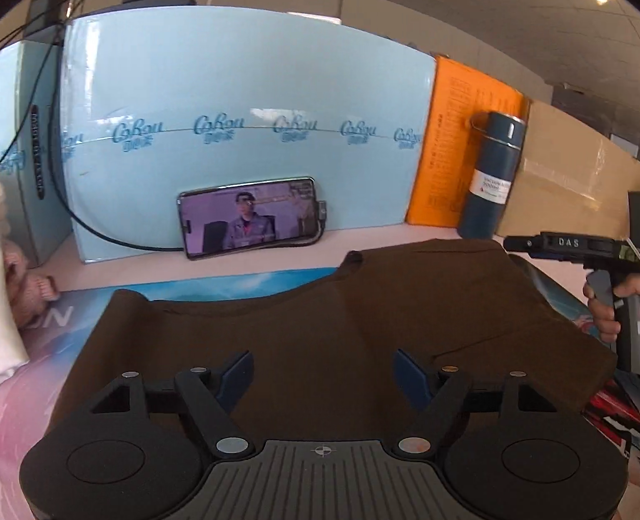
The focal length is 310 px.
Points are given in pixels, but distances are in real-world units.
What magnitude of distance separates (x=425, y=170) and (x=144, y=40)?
0.419 meters

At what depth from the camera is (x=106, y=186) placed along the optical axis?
0.853 feet

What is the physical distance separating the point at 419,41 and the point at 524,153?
13.945 ft

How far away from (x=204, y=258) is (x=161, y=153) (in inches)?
4.88

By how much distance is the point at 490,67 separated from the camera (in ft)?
12.121

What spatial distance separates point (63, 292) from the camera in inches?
9.21

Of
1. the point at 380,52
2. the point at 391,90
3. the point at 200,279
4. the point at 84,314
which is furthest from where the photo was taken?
the point at 391,90

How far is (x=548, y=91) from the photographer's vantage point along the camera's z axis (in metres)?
3.962

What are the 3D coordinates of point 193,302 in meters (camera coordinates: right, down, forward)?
(-0.101, 0.033, 0.232)

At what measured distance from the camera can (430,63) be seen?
0.362 metres

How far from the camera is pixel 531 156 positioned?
0.438m

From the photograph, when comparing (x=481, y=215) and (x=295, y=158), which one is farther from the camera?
(x=481, y=215)

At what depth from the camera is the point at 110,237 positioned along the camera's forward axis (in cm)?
27.3

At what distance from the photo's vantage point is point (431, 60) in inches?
14.18

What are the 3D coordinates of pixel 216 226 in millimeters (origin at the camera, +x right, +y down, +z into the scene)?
(-112, -37, 324)

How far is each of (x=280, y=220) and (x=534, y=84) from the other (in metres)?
6.090

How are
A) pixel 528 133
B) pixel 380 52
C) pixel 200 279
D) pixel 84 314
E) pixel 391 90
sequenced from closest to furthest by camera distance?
pixel 84 314 < pixel 200 279 < pixel 380 52 < pixel 391 90 < pixel 528 133

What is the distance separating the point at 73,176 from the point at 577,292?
0.671 m

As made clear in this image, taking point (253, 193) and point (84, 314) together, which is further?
point (253, 193)

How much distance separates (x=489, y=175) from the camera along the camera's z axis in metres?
0.417

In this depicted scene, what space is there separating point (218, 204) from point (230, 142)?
6.8 centimetres

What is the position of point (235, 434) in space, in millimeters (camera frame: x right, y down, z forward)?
(-20, 40, 62)

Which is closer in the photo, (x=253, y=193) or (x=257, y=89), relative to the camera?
(x=257, y=89)
